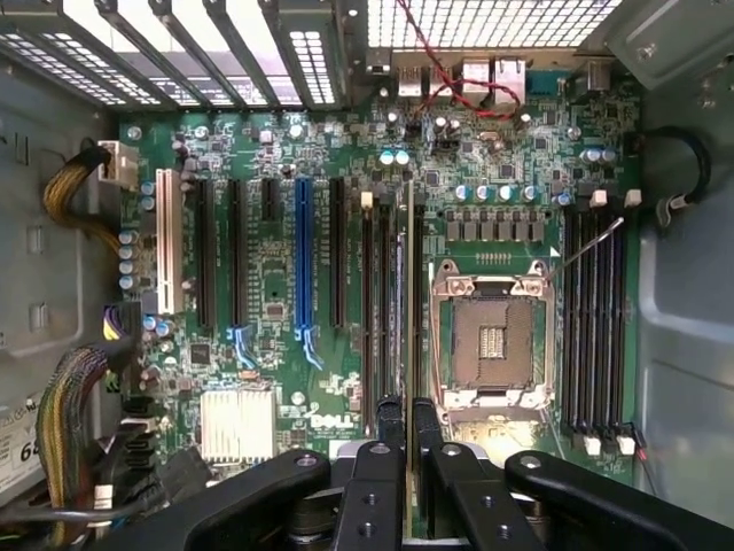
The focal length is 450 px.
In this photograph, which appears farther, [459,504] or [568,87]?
[568,87]

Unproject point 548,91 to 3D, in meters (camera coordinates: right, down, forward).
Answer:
(0.110, -0.114, 0.270)

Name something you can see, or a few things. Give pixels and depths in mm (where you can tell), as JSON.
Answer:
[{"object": "open CPU socket", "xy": [492, 341], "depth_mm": 278}, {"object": "ram", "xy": [411, 289]}]

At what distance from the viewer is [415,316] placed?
27.4 cm

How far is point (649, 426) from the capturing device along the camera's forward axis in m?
0.268

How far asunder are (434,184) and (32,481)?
0.869 feet

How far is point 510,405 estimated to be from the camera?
275mm

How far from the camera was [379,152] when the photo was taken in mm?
276

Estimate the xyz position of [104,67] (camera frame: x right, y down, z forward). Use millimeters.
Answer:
(-125, -102, 213)

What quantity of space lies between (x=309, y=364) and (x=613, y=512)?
21.5 cm

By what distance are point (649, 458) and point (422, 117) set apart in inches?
9.68

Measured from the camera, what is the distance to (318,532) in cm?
9.7

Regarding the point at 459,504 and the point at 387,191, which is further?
the point at 387,191

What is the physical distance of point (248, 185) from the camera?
27.7 cm

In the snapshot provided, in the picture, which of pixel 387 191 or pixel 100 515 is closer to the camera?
pixel 100 515

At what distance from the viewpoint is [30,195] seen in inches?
8.50

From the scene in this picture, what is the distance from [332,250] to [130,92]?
141 millimetres

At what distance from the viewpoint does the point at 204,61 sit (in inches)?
8.23
